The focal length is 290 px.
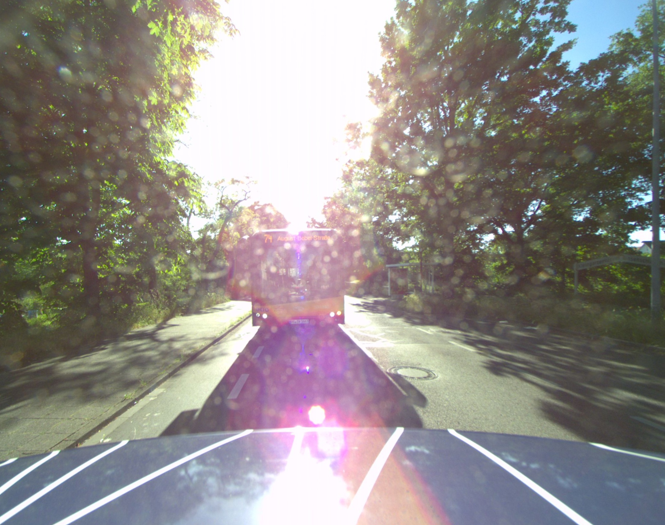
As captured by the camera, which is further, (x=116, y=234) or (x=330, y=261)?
(x=116, y=234)

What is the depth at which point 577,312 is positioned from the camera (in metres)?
9.71

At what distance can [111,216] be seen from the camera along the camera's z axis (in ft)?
31.6

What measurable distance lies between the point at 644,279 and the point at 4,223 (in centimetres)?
3259

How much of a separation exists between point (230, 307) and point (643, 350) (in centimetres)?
1518

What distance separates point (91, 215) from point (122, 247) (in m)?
2.63

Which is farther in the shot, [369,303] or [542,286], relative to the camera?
[542,286]

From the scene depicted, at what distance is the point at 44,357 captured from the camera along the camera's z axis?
195 inches

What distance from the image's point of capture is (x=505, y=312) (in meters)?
11.0

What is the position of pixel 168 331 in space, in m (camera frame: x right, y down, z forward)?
(-5.15, 2.14, 8.53)

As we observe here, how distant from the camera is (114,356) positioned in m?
5.65

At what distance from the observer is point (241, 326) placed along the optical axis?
1009cm

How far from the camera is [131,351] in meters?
6.06

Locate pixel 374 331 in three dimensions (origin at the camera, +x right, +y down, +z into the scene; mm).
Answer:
(1244, 2165, 9173)

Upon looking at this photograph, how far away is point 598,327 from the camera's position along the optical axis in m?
8.05

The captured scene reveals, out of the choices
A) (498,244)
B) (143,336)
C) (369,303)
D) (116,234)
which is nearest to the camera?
(143,336)

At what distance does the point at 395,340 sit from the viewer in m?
7.88

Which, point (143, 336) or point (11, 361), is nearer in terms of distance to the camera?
point (11, 361)

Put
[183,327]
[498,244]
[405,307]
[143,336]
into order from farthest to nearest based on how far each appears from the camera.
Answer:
[498,244], [405,307], [183,327], [143,336]

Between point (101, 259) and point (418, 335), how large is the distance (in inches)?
458

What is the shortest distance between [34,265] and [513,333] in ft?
53.8

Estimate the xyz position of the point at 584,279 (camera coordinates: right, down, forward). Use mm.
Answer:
(16338, 1208, 21235)

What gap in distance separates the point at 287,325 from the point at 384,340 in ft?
8.56
